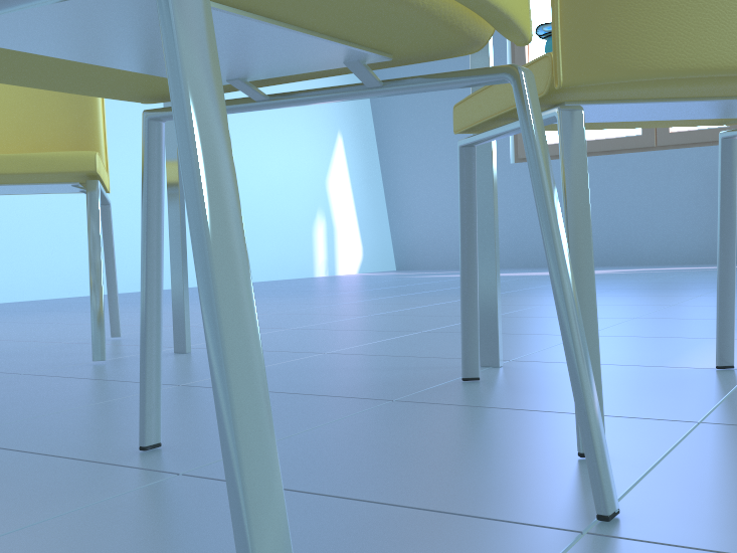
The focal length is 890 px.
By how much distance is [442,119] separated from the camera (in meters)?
6.36

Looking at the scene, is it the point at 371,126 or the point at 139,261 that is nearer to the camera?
the point at 139,261

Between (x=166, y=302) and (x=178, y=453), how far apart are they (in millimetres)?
2695

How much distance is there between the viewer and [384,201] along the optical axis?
6.61 meters

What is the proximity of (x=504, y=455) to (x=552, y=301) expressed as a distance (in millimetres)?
2020

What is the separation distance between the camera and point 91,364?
156cm

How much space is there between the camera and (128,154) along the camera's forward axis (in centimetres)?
446

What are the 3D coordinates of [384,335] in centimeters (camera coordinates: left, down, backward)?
(-3, 13, -190)

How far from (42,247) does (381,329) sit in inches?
99.2

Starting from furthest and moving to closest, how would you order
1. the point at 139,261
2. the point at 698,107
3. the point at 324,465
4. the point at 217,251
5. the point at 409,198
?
the point at 409,198, the point at 139,261, the point at 698,107, the point at 324,465, the point at 217,251

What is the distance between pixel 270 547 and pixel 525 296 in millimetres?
2800

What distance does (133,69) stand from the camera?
0.66 metres

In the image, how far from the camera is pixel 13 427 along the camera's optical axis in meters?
1.00

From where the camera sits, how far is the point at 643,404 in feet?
3.39

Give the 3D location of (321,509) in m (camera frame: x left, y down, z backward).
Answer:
(0.03, 0.17, -0.66)

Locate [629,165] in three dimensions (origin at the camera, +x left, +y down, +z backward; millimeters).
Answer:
(-1648, -702, -5730)

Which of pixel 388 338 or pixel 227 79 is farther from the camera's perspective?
pixel 388 338

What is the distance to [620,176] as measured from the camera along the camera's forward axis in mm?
5760

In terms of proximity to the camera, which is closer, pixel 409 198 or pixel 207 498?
pixel 207 498

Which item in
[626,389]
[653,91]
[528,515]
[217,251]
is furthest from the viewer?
[626,389]

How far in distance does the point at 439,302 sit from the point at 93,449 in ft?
6.89

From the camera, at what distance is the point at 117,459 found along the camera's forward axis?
32.6 inches

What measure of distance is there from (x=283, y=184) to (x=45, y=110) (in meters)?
3.61
